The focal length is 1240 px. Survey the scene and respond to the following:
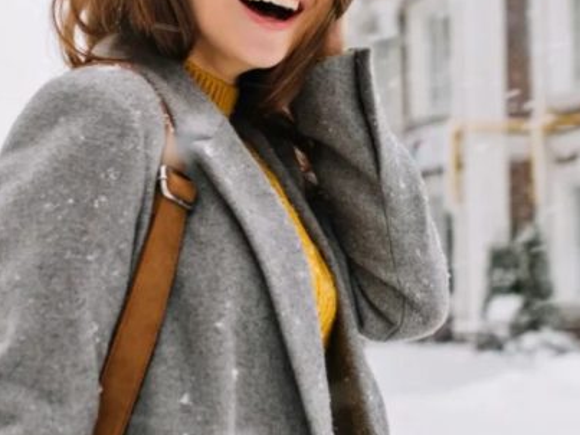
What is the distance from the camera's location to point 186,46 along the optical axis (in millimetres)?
1579

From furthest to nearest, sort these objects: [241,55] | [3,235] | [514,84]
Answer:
[514,84], [241,55], [3,235]

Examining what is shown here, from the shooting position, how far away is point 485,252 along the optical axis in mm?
17444

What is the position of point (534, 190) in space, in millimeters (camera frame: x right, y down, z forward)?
(3311, -372, 17042)

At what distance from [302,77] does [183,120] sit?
0.35 meters

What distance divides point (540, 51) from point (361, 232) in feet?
51.6

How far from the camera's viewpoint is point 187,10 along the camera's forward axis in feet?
5.17

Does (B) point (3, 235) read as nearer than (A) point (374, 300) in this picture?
Yes

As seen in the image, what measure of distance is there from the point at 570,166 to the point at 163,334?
15541 millimetres

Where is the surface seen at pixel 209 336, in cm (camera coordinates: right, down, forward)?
(-9, 13, 137)

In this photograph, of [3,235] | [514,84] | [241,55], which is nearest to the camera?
[3,235]

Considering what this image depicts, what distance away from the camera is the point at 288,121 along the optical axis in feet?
5.82

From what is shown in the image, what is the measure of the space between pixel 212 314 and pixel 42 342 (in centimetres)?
20

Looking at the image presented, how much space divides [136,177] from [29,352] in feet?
0.72

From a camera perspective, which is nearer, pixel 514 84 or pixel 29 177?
pixel 29 177

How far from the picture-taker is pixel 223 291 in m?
1.38

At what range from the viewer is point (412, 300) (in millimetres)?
1708

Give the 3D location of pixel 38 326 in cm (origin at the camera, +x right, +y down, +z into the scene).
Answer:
(-26, 11, 127)

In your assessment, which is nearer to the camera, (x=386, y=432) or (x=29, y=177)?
(x=29, y=177)

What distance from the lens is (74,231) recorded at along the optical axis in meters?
1.29

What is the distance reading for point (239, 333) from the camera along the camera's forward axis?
141 cm

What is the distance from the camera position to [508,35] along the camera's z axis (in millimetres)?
17751

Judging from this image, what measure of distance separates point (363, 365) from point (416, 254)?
0.58 feet
